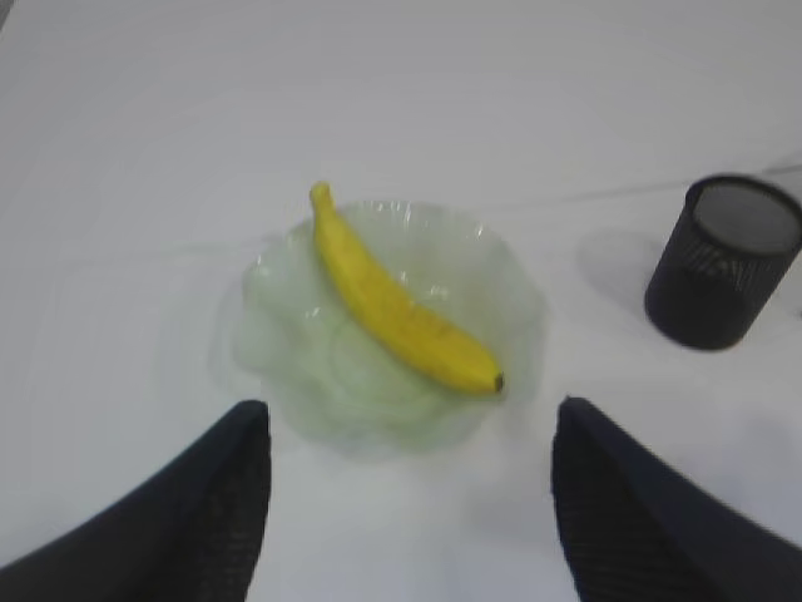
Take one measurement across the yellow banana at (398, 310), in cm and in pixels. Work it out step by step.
Actual size ≈ 18.0 cm
Endpoints: (314, 223), (478, 393)
Size in the image = √((478 − 314)² + (393 − 223)²) = 236 px
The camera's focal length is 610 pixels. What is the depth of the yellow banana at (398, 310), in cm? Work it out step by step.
Distance from the camera = focal length × actual size ÷ size in the image = 610 × 18.0 ÷ 236 = 46.5 cm
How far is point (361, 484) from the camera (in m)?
0.406
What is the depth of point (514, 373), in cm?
42.0
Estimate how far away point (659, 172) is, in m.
0.621
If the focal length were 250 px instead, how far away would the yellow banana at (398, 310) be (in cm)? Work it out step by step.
Distance from the camera = focal length × actual size ÷ size in the image = 250 × 18.0 ÷ 236 = 19.1 cm
